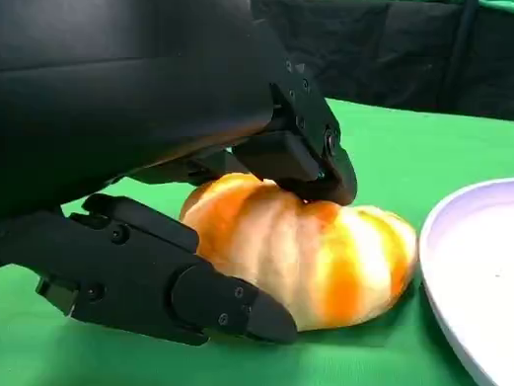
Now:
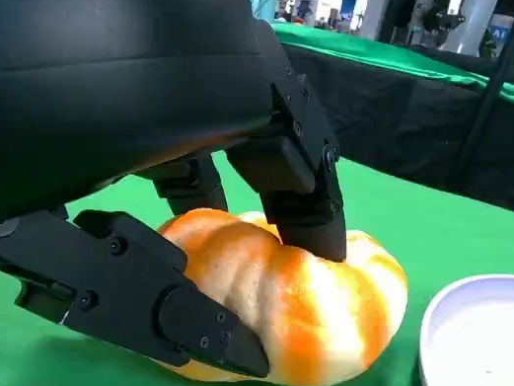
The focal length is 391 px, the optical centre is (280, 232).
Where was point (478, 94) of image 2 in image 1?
[457, 6]
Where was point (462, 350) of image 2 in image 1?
[466, 258]
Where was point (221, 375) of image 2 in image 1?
hidden
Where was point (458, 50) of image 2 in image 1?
out of view
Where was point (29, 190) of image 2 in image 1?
on the gripper
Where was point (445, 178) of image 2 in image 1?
[434, 103]
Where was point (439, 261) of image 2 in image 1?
[434, 179]
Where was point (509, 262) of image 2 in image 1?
[506, 169]
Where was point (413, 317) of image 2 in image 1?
hidden
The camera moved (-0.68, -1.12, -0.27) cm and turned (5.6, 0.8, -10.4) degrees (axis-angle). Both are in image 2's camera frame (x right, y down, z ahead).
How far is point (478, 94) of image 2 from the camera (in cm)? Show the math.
Same point in image 1: (457, 6)
Lens distortion: small
Without the rotation = (457, 6) rotated by (-5.6, -0.8, 10.4) degrees = (475, 88)
Shift in y = 88 - 94 = -6 px, too small to triangulate
Depth: about 66.7 cm
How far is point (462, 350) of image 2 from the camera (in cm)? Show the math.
Same point in image 1: (466, 258)
Lens distortion: small
Without the rotation = (466, 258) rotated by (-5.6, -0.8, 10.4) degrees = (451, 329)
Shift in y = 329 - 350 = -21 px
Pixels from centre = 329 - 232 = 97 px
Depth = (focal length * move down - pixels from centre * move ahead) / shift = (391 * (-1.12) - 97 * (-0.27)) / (-21) = (-437.92 - (-26.19)) / (-21) = -411.73 / (-21) = 19.6 cm
